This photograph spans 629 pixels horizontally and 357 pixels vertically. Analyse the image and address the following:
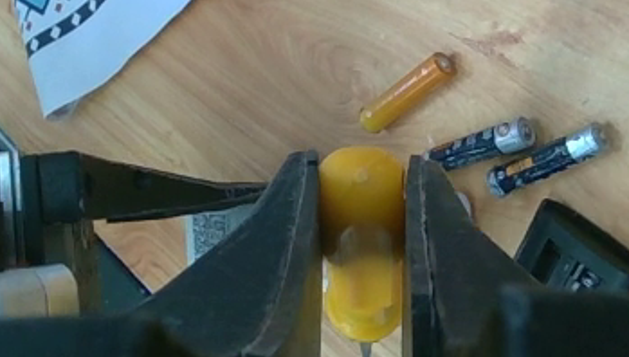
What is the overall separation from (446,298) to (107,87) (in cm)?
38.8

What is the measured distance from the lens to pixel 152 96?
40.9 cm

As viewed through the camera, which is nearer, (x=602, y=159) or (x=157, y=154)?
(x=602, y=159)

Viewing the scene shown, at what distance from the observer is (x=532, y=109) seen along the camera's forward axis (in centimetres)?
24.5

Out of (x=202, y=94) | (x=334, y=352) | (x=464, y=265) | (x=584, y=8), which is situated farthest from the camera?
(x=202, y=94)

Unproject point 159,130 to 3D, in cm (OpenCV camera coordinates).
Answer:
(-8.0, -2.6, 40.7)

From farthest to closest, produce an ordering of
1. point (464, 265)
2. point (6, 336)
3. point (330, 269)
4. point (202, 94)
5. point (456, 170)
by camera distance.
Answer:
point (202, 94) → point (456, 170) → point (330, 269) → point (464, 265) → point (6, 336)

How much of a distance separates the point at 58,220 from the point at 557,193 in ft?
0.51

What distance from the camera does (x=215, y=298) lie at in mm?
84

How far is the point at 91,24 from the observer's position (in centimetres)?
43.9

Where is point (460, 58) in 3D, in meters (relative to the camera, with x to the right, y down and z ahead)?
(0.051, -0.041, 0.263)

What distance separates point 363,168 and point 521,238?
13.9cm

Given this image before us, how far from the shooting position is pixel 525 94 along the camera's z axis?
0.808ft

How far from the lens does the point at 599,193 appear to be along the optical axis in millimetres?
232

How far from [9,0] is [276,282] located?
0.50 metres

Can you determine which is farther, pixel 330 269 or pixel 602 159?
pixel 602 159

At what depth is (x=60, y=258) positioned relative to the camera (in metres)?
0.25

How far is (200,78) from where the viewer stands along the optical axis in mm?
375

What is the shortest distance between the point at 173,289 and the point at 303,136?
24.1 cm

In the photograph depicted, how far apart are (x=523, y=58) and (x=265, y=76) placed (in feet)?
0.43

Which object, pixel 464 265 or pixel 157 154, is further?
pixel 157 154

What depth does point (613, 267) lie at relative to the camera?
0.22 m

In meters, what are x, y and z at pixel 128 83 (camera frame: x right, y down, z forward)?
(-0.101, -0.052, 0.426)
